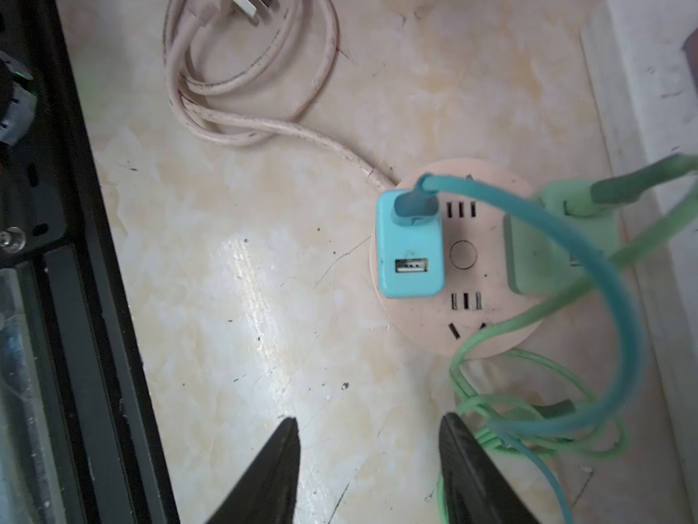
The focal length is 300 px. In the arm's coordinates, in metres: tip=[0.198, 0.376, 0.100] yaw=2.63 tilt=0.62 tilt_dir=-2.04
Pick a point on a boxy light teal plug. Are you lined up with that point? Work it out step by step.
Boxy light teal plug: at (409, 244)
Spot straight below the gripper: (376, 375)
Gap right in the picture ≈ 0.014 m
Gap up in the picture ≈ 0.059 m
Picture right, in the arm's axes = (cos(yaw), sin(yaw)) = (cos(2.63), sin(2.63)) = (-0.872, 0.490)
Picture up, in the arm's axes = (-sin(yaw), cos(yaw)) = (-0.490, -0.872)
Move = gap right × picture right + gap up × picture up = 0.014 × (-0.872, 0.490) + 0.059 × (-0.490, -0.872) = (-0.041, -0.045) m
Goal = tip + move = (0.198, 0.376) + (-0.041, -0.045) = (0.157, 0.331) m
Length of the move = √((-0.041)² + (-0.045)²) = 0.061 m
Lined up (within 0.02 m)? 0.061 ≥ 0.02, so no
